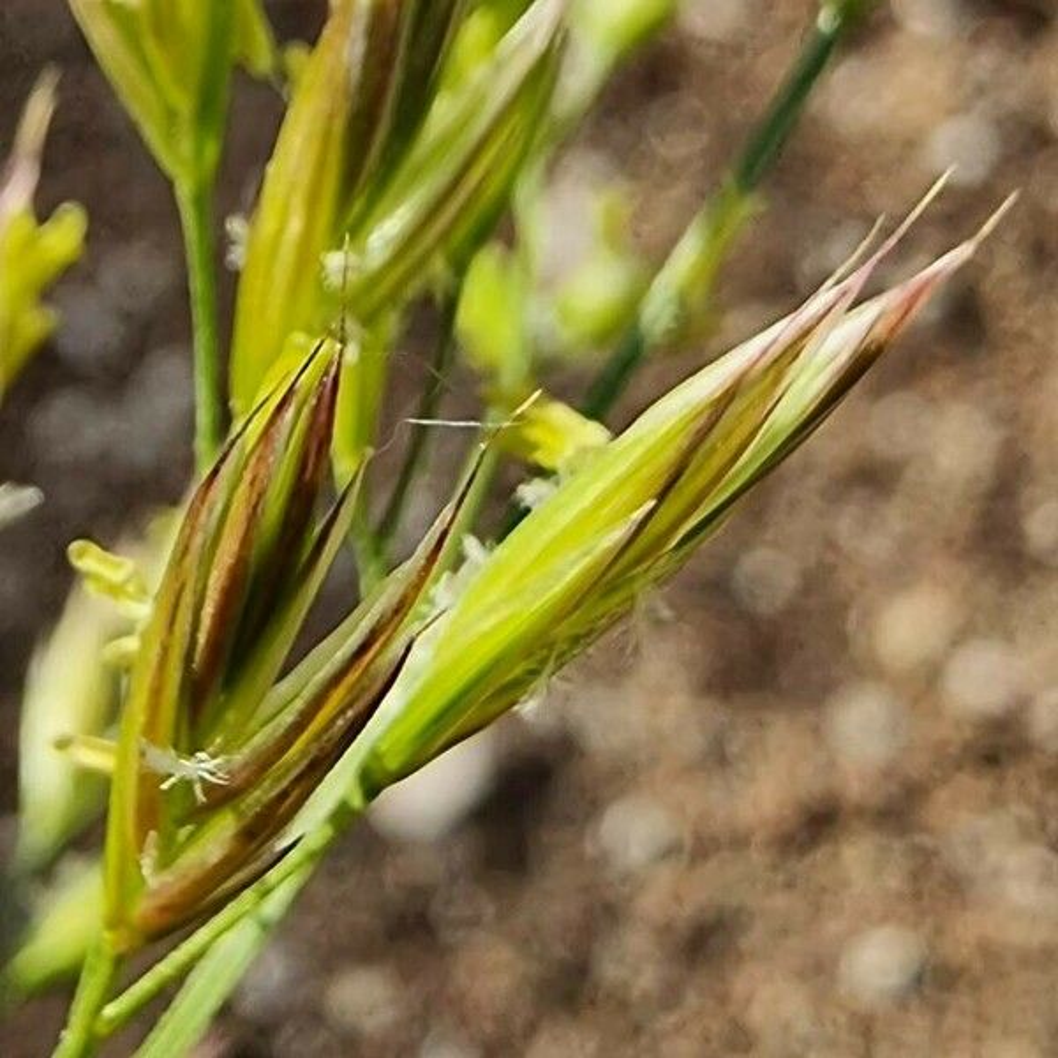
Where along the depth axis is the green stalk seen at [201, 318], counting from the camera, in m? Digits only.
0.055
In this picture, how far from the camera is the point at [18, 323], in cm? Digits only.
5.5
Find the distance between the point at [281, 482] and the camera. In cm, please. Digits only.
4.7
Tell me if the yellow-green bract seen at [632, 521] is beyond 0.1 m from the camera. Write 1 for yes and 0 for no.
0
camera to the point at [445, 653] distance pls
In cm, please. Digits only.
5.0
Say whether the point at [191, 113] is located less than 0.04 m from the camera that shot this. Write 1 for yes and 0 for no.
0
